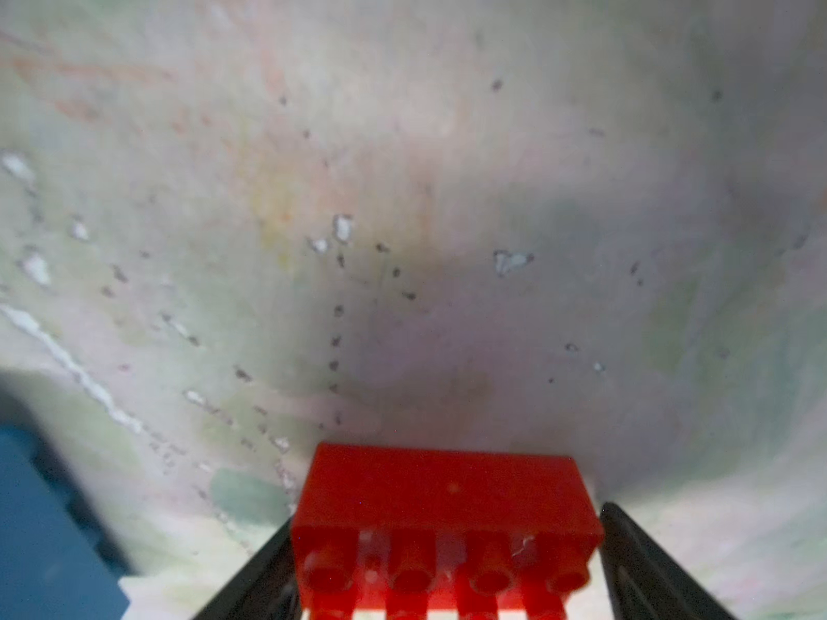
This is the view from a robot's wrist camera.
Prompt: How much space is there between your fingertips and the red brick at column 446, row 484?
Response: 2.3 centimeters

